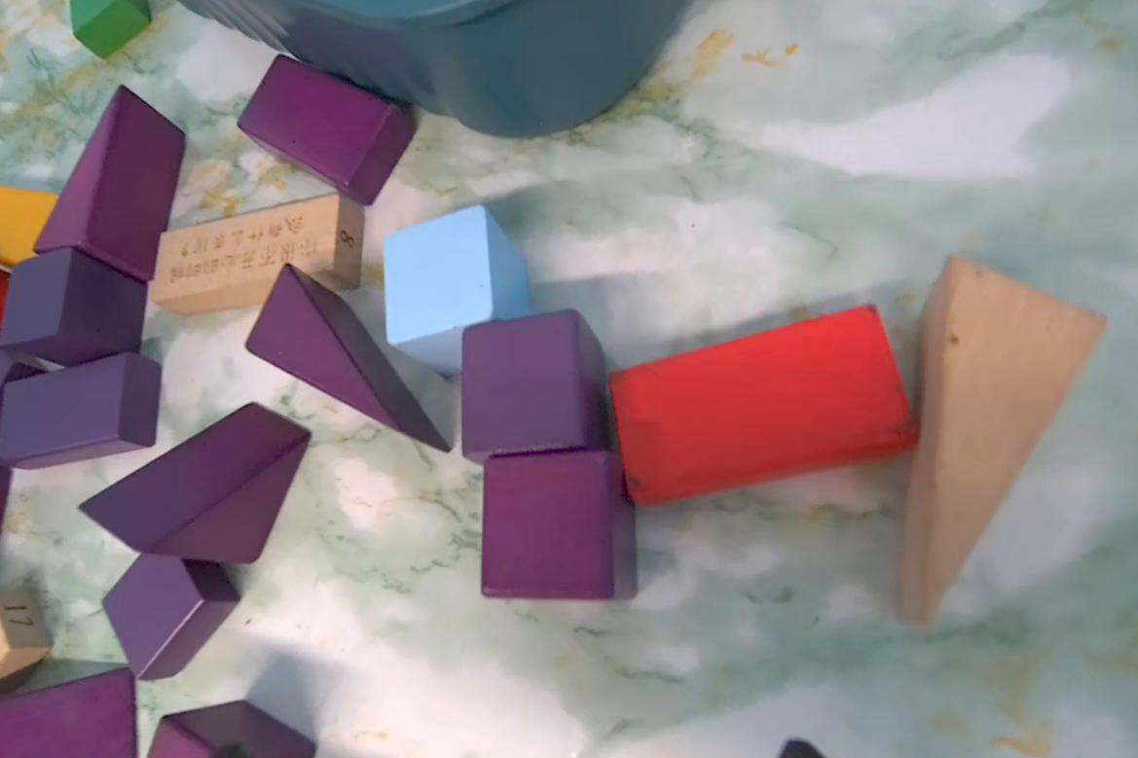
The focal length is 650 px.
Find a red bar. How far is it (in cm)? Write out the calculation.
Location: (759, 402)
Endpoints: (745, 338), (777, 479)
Span in the image = sqrt((777 - 745)^2 + (479 - 338)^2) = 145 px
True span ≈ 3.1 cm
Distance = focal length * true span / span in the image = 650 * 3.1 / 145 = 13.9 cm
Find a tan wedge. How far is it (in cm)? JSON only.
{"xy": [981, 412], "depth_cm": 11.8}
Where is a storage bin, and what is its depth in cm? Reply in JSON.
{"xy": [436, 40], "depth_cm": 15.2}
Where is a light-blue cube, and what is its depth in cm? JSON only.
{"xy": [456, 281], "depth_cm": 16.3}
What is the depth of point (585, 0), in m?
0.146
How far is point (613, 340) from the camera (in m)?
0.176
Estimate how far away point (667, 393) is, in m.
0.153
